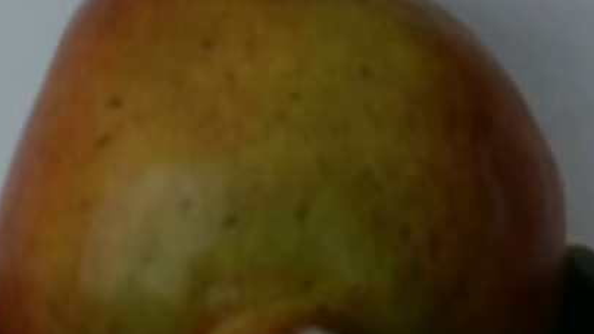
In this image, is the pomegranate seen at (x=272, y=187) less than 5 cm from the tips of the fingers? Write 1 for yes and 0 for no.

1

